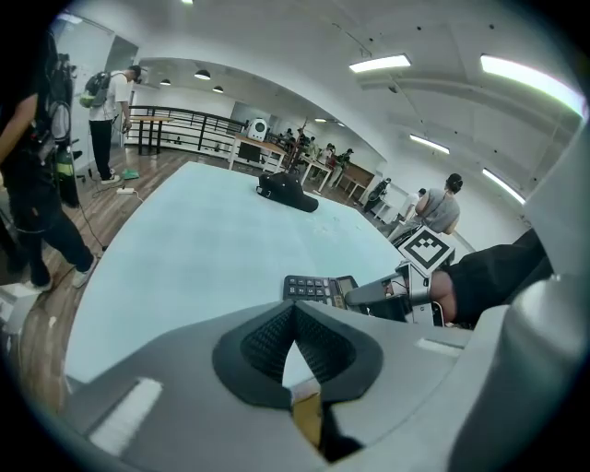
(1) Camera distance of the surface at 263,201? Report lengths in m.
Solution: 0.519
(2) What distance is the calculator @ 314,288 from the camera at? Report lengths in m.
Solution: 0.266
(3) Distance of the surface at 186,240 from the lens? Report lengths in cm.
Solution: 24.6
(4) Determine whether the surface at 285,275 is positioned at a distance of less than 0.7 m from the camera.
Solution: yep
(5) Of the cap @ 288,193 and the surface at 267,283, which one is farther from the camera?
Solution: cap @ 288,193
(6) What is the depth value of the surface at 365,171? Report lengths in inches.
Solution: 200.5
